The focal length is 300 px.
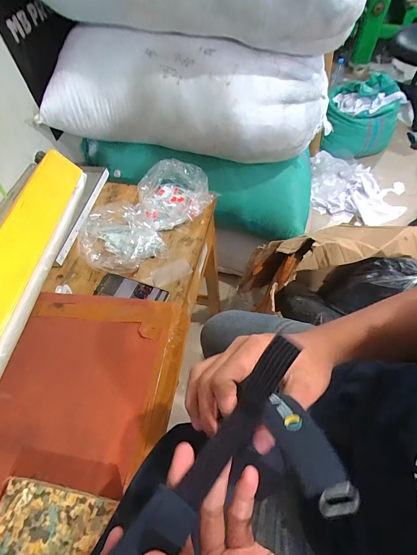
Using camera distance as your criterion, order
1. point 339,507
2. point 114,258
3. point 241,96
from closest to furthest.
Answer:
point 339,507, point 114,258, point 241,96

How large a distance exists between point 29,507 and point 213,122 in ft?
3.168

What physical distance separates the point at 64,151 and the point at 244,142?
677mm

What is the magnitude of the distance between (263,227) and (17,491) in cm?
105.6

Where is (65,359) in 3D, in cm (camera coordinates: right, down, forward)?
(-22.1, 12.7, 46.7)

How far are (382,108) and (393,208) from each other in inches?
20.92

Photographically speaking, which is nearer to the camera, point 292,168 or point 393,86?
point 292,168

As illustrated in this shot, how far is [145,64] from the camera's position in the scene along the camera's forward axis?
884 millimetres

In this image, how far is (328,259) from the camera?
0.977 m

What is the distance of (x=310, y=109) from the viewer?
90.7 cm

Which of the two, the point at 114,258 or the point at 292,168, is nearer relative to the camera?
the point at 114,258

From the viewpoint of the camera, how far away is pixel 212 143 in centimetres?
100.2

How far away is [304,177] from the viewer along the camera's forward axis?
1.126 meters

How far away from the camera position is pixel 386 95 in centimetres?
166.2

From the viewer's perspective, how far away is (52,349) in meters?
0.477

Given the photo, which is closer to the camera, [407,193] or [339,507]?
[339,507]

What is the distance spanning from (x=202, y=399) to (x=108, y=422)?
0.210 meters

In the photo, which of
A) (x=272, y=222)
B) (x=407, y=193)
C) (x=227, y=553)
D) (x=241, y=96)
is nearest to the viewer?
(x=227, y=553)

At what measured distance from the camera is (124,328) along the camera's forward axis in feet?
1.603

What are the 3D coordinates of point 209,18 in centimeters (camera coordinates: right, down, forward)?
(0.3, -67.5, 78.9)

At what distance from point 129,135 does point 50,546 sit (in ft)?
3.425

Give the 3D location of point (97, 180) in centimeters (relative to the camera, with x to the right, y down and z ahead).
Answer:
(-33.5, -29.4, 91.8)

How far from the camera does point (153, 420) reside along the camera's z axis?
42.1 cm
